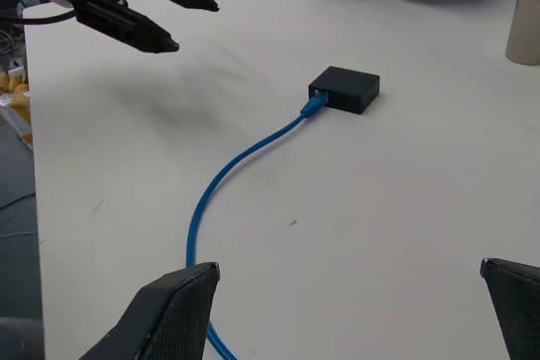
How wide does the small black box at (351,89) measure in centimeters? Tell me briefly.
6.1 cm, roughly.
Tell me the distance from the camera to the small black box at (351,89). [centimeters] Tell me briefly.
Roughly 34.9 cm.
